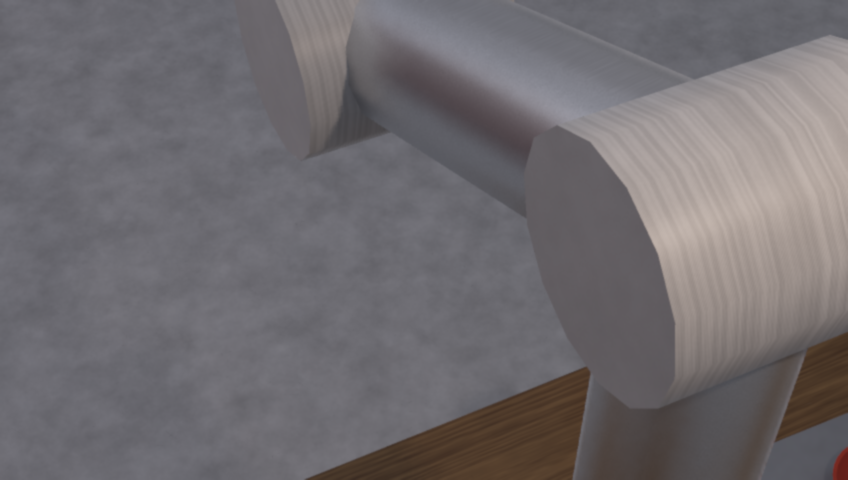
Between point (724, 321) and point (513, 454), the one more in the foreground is point (724, 321).
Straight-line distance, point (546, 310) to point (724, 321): 167.1 centimetres.
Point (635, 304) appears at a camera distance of 48.7 centimetres.
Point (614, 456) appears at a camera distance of 60.1 centimetres.
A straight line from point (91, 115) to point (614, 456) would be 197.7 centimetres long.
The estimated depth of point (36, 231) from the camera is 225.6 centimetres.
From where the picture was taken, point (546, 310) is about 214.0 centimetres away.
